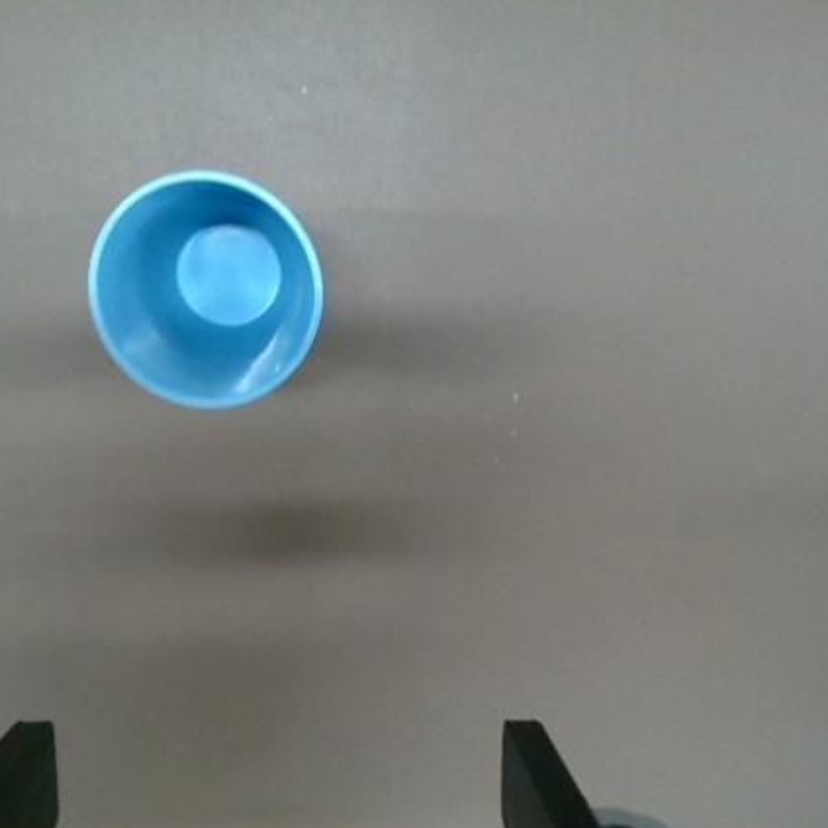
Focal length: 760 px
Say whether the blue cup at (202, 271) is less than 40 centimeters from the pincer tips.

Yes

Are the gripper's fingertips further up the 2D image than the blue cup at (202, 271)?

No

